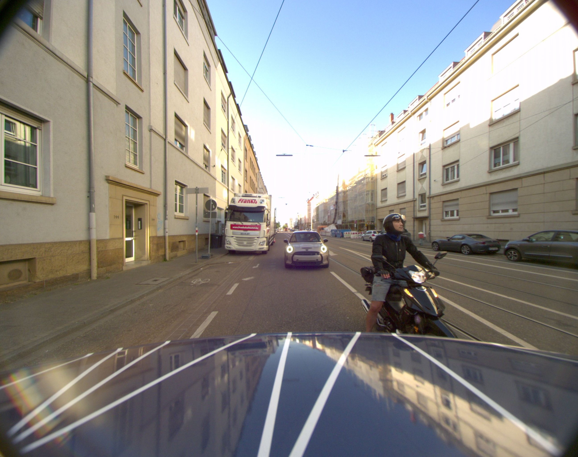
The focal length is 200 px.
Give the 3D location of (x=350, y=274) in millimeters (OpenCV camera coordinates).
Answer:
(2163, 1564, 7268)

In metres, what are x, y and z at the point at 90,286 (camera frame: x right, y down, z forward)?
(-5.35, 1.49, 5.45)

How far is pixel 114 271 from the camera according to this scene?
635 cm

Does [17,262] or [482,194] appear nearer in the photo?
[17,262]

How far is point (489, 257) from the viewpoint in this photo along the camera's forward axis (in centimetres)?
1162

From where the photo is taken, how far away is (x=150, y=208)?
813 centimetres

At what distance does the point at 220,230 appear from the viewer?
18.9 meters

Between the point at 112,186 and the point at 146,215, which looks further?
the point at 146,215

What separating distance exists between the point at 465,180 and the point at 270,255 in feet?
54.5

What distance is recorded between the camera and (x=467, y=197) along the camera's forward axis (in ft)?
52.7

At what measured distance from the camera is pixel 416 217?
72.7 feet

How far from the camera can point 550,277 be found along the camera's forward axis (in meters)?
6.81

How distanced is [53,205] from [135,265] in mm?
3559

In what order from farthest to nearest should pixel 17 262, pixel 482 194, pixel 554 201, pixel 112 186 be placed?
pixel 482 194 → pixel 554 201 → pixel 112 186 → pixel 17 262

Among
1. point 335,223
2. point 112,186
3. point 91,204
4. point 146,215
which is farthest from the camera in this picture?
point 335,223

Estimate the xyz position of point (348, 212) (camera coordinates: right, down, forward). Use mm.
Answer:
(11124, -3394, 38504)

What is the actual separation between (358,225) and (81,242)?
37.8 m

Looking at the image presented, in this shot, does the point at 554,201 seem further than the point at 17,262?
Yes

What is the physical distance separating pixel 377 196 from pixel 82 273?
32449 millimetres

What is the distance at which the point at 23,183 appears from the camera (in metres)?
4.63

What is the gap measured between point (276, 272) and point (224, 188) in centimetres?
1349

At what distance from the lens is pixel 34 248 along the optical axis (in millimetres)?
4342

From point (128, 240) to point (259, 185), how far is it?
41514 millimetres
